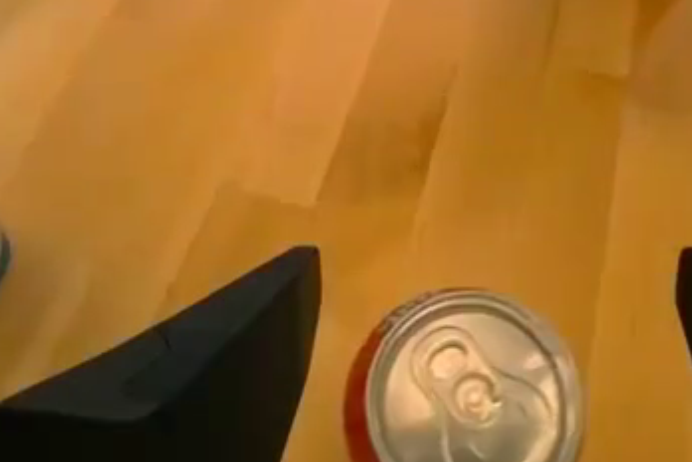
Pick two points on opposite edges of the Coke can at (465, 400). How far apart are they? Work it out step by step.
True span ≈ 5.9 cm
Endpoints: (345, 400), (581, 400)
Span in pixels = 581 − 345 = 236 px
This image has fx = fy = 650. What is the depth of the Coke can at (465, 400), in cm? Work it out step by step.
Distance from the camera = focal length × true span / span in pixels = 650 × 5.9 / 236 = 16.3 cm
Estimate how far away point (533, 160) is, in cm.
33.3
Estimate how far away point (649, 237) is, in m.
0.318
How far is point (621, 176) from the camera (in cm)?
33.3
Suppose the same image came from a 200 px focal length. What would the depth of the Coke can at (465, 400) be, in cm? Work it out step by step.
Distance from the camera = focal length × true span / span in pixels = 200 × 5.9 / 236 = 5.0 cm
